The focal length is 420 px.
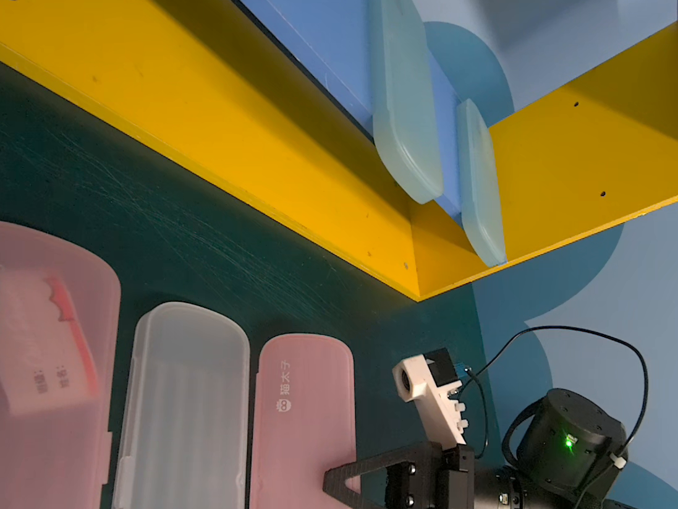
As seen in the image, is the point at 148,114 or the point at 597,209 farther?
the point at 597,209

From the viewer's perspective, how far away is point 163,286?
0.31 meters

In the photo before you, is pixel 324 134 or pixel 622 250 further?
pixel 622 250

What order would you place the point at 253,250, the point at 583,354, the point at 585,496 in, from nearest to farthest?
the point at 585,496 < the point at 253,250 < the point at 583,354

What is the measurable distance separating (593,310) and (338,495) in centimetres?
63.0

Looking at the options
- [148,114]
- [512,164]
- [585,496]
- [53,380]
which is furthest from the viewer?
[512,164]

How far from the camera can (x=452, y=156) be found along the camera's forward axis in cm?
45.6

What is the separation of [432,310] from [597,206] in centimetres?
26.9

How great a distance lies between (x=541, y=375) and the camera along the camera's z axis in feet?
2.36

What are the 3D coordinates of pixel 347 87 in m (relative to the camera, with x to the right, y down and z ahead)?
(0.010, -0.104, 0.309)

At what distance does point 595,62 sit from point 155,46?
2.012 ft

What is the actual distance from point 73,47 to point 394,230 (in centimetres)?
37.1

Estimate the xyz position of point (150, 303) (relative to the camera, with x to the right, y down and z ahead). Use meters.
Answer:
(-0.122, 0.033, 0.302)

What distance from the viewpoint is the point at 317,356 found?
0.35 m

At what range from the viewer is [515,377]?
2.460ft

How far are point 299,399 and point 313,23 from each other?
247 mm

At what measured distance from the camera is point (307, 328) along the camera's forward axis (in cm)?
40.3

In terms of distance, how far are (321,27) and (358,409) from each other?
0.31 m

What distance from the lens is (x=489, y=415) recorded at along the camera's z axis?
0.69 meters

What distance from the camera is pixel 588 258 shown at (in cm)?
73.1

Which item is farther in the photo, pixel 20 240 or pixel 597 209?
pixel 597 209

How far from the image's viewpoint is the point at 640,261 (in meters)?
0.67

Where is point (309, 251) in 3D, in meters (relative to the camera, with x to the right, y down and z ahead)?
(-0.026, 0.000, 0.448)
